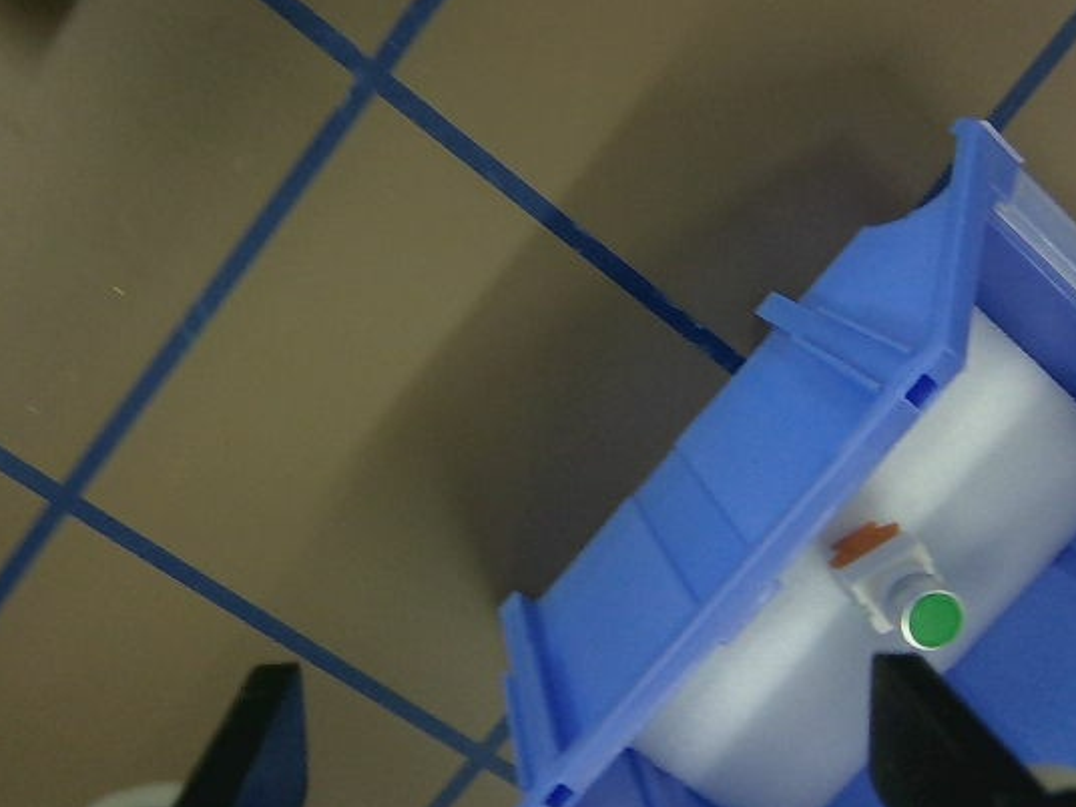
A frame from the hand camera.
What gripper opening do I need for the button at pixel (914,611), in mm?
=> approx. 28 millimeters
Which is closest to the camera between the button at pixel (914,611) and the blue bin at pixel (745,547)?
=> the blue bin
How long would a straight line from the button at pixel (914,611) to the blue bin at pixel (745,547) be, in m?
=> approx. 0.147 meters
